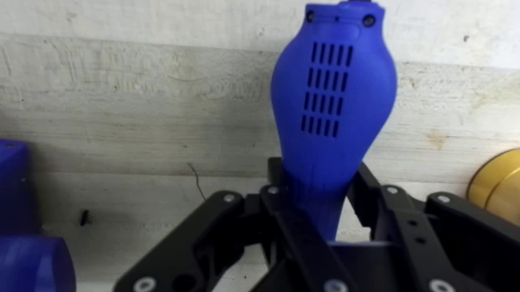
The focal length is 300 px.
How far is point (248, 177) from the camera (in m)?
0.224
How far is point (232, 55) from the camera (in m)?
0.183
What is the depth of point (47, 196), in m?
0.219
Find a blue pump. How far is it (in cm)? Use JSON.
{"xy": [334, 81], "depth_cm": 12.2}
